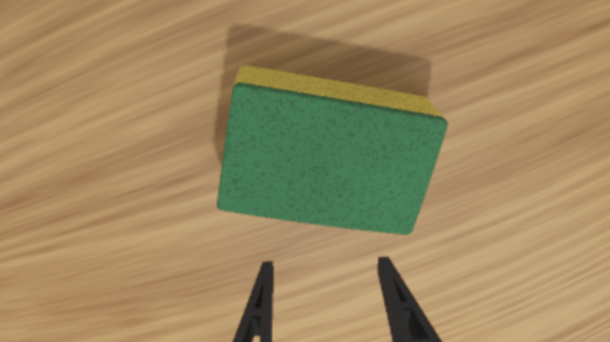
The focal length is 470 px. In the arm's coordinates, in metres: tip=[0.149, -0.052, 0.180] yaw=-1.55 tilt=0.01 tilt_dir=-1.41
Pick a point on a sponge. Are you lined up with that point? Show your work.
Sponge: at (327, 152)
Going straight down, the gripper lands at: (310, 153)
Gap right in the picture ≈ 0.009 m
Gap up in the picture ≈ 0.000 m
Picture right, in the arm's axes = (cos(yaw), sin(yaw)) = (cos(-1.55), sin(-1.55)) = (0.021, -1.000)
Picture up, in the arm's axes = (-sin(yaw), cos(yaw)) = (1.000, 0.021)
Move = gap right * picture right + gap up * picture up = 0.009 * (0.021, -1.000) + 0.000 * (1.000, 0.021) = (0.000, -0.009) m
Goal = tip + move = (0.149, -0.052) + (0.000, -0.009) = (0.149, -0.061) m
Distance to move = sqrt(0.000^2 + (-0.009)^2) = 0.009 m
Lined up (within 0.02 m)? 0.009 < 0.02, so yes
